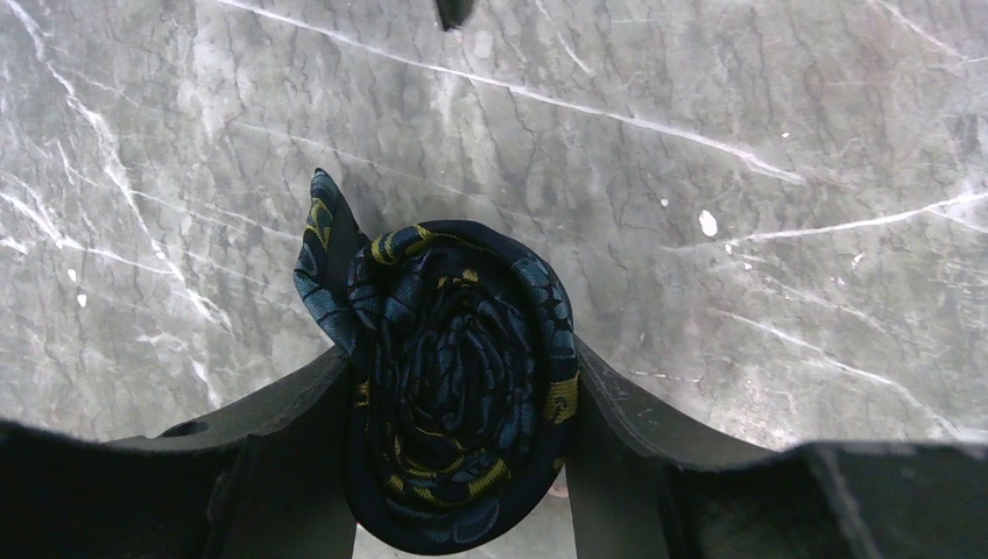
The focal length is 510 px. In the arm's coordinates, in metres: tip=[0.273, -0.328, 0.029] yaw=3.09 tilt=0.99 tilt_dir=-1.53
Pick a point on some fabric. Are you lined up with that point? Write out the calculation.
Fabric: pixel (437, 299)
Going straight down, the gripper lands at: (472, 341)
Gap right in the image ≈ -0.004 m
Gap up in the image ≈ 0.011 m
Image right, in the arm's axes = (cos(yaw), sin(yaw)) = (cos(3.09), sin(3.09)) = (-0.999, 0.052)
Image up, in the arm's axes = (-sin(yaw), cos(yaw)) = (-0.052, -0.999)
Move = gap right · image right + gap up · image up = -0.004 · (-0.999, 0.052) + 0.011 · (-0.052, -0.999) = (0.003, -0.011) m
New position = tip + move = (0.273, -0.328) + (0.003, -0.011) = (0.276, -0.339) m
Length of the move = √(0.003² + (-0.011)²) = 0.011 m
Lined up (within 0.02 m)? 0.011 < 0.02, so yes
